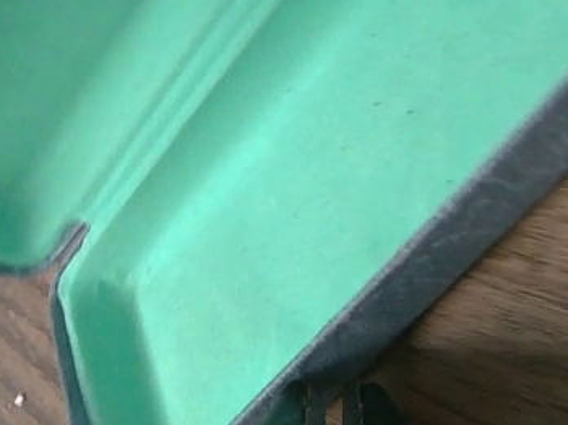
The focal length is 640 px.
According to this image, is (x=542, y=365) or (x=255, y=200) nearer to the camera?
(x=542, y=365)

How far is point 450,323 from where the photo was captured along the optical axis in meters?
0.095

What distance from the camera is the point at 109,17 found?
0.432ft

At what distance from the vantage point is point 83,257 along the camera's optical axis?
0.159m

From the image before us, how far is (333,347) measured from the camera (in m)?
0.097

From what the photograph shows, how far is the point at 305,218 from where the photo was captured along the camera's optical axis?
0.123 m

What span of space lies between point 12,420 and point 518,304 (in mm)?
154

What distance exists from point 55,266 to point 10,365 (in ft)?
0.112

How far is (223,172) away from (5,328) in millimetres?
105

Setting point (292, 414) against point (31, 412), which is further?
point (31, 412)

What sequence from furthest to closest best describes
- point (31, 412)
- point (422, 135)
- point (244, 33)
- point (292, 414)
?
point (31, 412)
point (244, 33)
point (422, 135)
point (292, 414)

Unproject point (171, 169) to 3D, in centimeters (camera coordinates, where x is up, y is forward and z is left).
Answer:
(1.0, 14.8, 2.6)

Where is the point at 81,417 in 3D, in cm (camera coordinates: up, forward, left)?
(-4.3, 13.7, 4.2)

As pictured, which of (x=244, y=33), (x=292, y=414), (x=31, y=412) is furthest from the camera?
(x=31, y=412)

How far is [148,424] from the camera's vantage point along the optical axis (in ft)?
0.447

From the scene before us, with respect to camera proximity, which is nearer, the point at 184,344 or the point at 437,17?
the point at 437,17

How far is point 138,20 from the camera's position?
133 mm

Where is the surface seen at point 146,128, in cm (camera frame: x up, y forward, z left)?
(1.9, 14.6, 3.1)

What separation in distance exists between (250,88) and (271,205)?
27mm

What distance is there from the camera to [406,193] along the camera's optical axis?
107mm

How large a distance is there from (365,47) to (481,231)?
4.9 centimetres

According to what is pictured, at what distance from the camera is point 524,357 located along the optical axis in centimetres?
8.5

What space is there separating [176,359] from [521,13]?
3.84 inches
